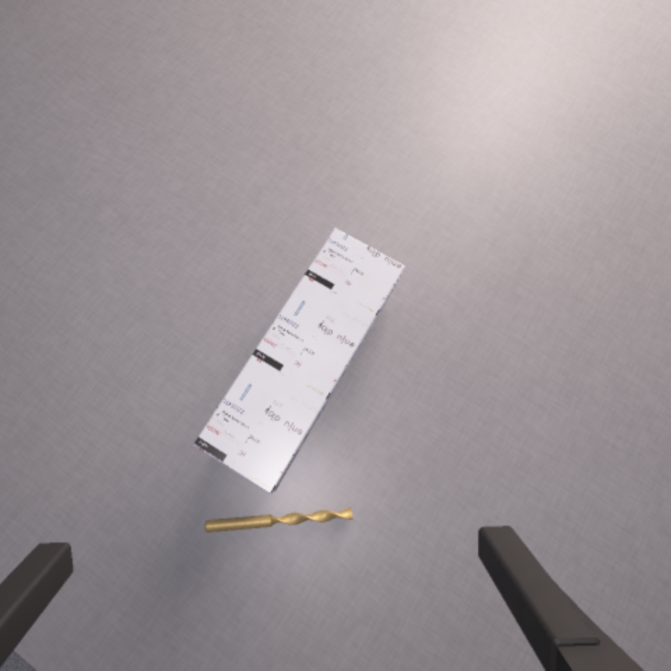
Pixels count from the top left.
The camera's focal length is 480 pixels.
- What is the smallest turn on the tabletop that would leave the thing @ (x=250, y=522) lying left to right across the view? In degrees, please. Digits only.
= 6
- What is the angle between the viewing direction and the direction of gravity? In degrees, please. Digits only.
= 17
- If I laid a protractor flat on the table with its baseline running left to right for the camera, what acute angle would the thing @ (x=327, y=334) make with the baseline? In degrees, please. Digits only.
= 60
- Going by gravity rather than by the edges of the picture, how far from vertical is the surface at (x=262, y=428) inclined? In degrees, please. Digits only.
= 90
